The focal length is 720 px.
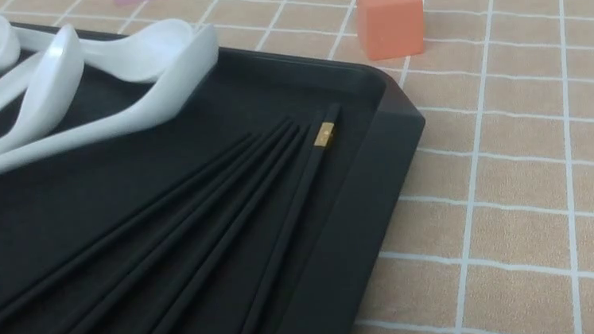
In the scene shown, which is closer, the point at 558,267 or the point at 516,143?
the point at 558,267

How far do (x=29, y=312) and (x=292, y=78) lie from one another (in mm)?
206

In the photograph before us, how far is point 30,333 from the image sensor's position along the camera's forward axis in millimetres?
320

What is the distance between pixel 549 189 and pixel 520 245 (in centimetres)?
4.6

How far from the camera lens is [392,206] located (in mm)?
328

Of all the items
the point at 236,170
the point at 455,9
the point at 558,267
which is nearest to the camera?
the point at 558,267

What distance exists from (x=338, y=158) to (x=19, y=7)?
32.0cm

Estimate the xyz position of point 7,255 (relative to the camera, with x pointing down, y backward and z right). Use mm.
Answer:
(43, -360, -136)

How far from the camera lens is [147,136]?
0.423 m

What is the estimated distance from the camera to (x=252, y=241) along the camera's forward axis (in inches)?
13.71

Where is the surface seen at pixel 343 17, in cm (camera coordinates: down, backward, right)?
(-11.0, -53.8, 3.4)

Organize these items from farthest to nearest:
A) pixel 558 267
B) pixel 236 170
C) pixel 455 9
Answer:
pixel 455 9 > pixel 236 170 > pixel 558 267

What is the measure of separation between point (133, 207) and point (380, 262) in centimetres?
12.9

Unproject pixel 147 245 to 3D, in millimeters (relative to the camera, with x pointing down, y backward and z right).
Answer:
(37, -348, -70)

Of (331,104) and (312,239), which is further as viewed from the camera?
(331,104)

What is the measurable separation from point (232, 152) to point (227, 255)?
73mm

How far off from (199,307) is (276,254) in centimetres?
4.1

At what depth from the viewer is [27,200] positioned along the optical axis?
0.390 meters

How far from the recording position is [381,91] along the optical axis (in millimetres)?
427

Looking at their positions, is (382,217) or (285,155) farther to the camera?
(285,155)

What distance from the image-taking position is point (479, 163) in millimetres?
382

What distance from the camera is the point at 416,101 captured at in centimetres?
44.0

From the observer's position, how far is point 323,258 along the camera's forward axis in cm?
30.8
